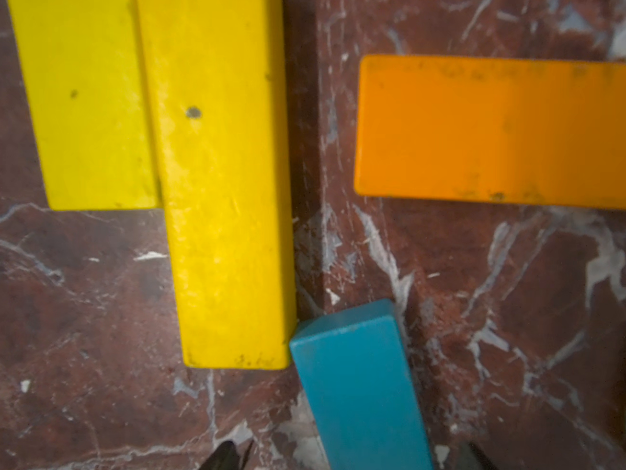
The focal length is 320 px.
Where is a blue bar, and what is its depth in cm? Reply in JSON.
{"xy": [354, 358], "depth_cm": 8.5}
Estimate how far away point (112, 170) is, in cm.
8.0
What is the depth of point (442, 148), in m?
0.074
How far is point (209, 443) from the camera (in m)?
0.112
